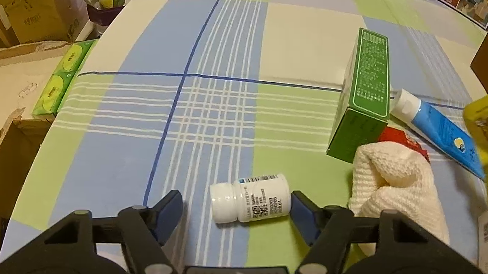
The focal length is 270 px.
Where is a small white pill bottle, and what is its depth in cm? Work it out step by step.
Pixel: (260, 197)
Edge pixels: (248, 177), (253, 220)
Size in the image = √((253 - 248)² + (220 - 177)²) = 43 px
True size ≈ 2.5 cm
Depth = focal length · true size / size in the image = 270 · 2.5 / 43 = 15.7 cm
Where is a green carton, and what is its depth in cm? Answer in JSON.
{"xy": [53, 92], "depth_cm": 47.5}
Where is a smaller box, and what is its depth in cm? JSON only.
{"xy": [362, 114], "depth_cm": 15.1}
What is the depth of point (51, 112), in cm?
44.1
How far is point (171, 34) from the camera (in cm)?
28.6
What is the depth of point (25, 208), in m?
0.154
